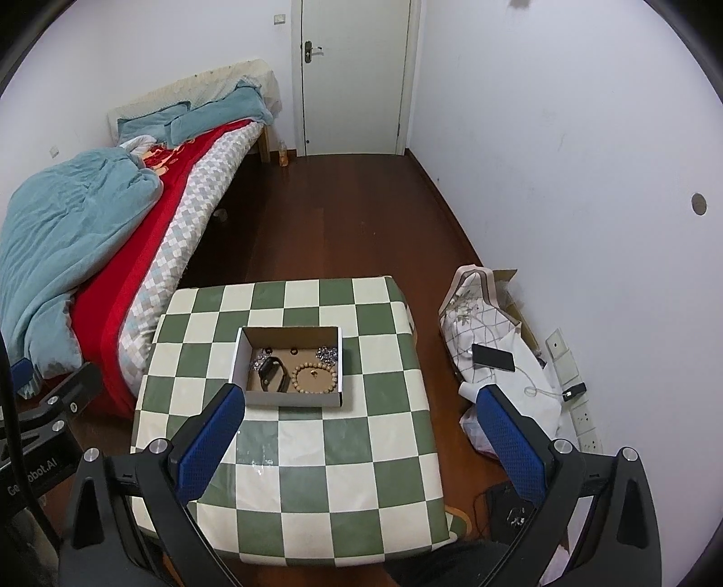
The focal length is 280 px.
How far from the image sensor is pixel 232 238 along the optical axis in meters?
1.43

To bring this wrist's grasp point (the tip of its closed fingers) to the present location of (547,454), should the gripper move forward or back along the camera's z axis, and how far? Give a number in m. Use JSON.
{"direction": "back", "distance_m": 0.067}

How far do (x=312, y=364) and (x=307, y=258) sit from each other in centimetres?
92.2

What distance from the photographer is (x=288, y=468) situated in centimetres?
38.8

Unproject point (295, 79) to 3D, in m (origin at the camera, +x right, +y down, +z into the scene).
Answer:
(-0.495, -1.758, 1.574)

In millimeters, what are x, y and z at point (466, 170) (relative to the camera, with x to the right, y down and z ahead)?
(565, -727, 1281)

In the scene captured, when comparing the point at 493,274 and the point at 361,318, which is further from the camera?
the point at 493,274

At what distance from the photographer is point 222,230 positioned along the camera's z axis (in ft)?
4.84

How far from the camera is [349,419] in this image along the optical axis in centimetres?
44.9

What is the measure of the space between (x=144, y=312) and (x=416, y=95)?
2.31m

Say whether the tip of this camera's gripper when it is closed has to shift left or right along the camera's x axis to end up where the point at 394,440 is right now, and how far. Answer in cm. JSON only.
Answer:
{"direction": "right", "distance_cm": 5.7}

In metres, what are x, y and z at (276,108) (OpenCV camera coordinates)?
(-0.663, -1.576, 1.729)

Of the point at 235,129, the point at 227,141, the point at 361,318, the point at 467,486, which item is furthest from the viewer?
the point at 235,129

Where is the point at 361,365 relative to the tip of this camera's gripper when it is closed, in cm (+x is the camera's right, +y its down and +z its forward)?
(0.2, 7.4, 38.4)

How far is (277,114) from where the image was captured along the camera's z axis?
179.1 cm

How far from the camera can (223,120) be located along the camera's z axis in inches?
55.25

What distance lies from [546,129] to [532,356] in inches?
30.86

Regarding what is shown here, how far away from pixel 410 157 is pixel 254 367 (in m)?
2.27

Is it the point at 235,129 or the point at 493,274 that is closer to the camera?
the point at 493,274

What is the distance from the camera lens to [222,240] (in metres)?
1.42

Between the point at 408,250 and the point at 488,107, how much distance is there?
85.6 cm

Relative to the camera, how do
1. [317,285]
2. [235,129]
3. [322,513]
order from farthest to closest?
[235,129]
[317,285]
[322,513]

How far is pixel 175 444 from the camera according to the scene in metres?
0.07

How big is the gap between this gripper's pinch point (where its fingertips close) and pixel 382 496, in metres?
0.36

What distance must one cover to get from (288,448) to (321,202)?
5.108 ft

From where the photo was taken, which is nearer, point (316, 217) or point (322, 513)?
point (322, 513)

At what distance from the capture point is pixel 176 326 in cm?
54.0
